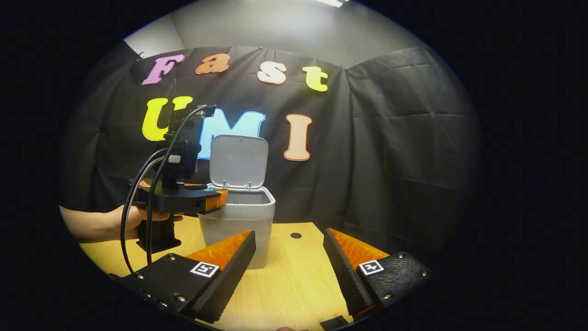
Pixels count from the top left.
**Question:** Does the gap between the lens and the tabletop at x=294, y=276 exceed 91 cm? Reply YES or NO.
**Answer:** NO.

**Question:** Does the gap between the lens and the surface at x=210, y=105 exceed 91 cm? Reply YES or NO.
**Answer:** NO.

**Question:** Does the gap between the lens and the surface at x=228, y=128 exceed 100 cm? Reply YES or NO.
**Answer:** NO.

**Question:** Does the gap between the lens and the surface at x=327, y=204 exceed 70 cm? Reply YES or NO.
**Answer:** YES.

**Question:** Does the gap between the lens and the surface at x=303, y=209 exceed 50 cm? Reply YES or NO.
**Answer:** YES.

**Question:** Does the gap between the lens and the surface at x=350, y=219 exceed 50 cm? Reply YES or NO.
**Answer:** YES.

**Question:** The surface at x=302, y=116 is how far from the camera?
**Answer:** Approx. 83.9 cm.

